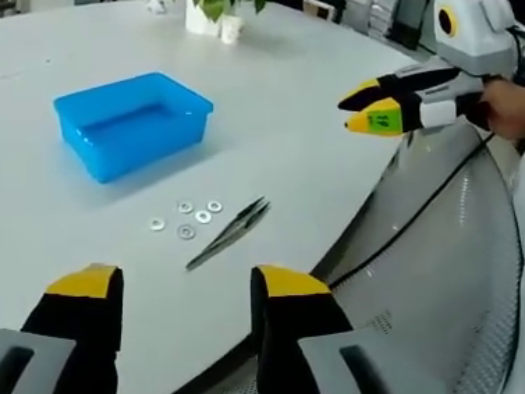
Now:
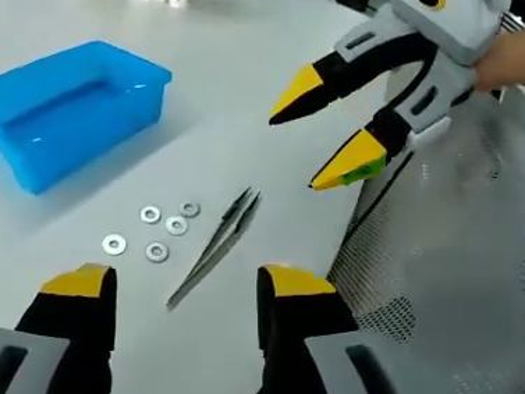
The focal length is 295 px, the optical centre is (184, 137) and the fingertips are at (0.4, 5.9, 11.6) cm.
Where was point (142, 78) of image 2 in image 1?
[191, 107]
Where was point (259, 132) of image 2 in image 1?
[282, 157]
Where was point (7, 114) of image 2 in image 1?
[85, 122]
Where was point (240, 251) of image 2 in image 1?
[247, 239]
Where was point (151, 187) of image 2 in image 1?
[189, 188]
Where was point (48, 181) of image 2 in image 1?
[113, 175]
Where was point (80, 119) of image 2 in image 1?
[144, 132]
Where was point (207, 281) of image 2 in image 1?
[218, 256]
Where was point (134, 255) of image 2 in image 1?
[169, 232]
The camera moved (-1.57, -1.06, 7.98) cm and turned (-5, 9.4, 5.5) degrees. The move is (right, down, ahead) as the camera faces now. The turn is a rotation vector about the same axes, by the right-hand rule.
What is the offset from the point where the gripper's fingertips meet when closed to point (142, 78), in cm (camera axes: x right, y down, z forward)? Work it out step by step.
Same point in image 1: (191, 107)
Lens distortion: small
With the camera's turn undone = (191, 107) rotated by (5, -9.4, -5.5) degrees = (138, 82)
Parallax in x = 138 − 142 = -4 px, too small to triangulate
Estimated depth ≈ 29.6 cm
Right of the camera ≈ -4.3 cm
Down from the camera ≈ -6.1 cm
From the fingertips = (right, down, depth) − fingertips = (-4.3, -6.1, 29.6) − (0.4, 5.9, 11.6) = (-4.7, -12.0, 18.0) cm
Would closing now pinch that exact spot? no
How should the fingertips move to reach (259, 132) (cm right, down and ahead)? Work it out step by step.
Same point in image 1: (282, 157)
Lens distortion: small
With the camera's turn undone = (282, 157) rotated by (5, -9.4, -5.5) degrees = (231, 124)
Parallax in x = 231 − 259 = -28 px
Pixels from centre = 231 − 184 = 47 px
Depth = (focal length × move right − pixels from centre × move ahead) / parallax = (295 × (-1.57) − 47 × 7.98) / (-28) = (-463.15 − 375.06) / (-28) = -838.21 / (-28) = 29.9 cm
Right of the camera ≈ 7.8 cm
Down from the camera ≈ -0.5 cm
From the fingertips = (right, down, depth) − fingertips = (7.8, -0.5, 29.9) − (0.4, 5.9, 11.6) = (7.4, -6.4, 18.3) cm
Would closing now pinch that exact spot? no
